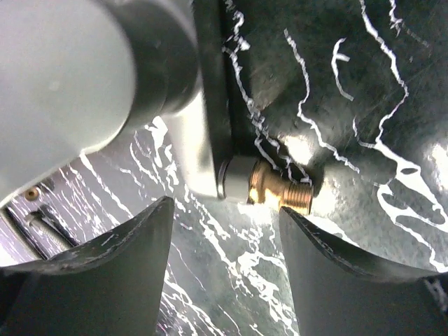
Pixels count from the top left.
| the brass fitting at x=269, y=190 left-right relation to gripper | right |
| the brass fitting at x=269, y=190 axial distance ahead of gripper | 0.012 meters |
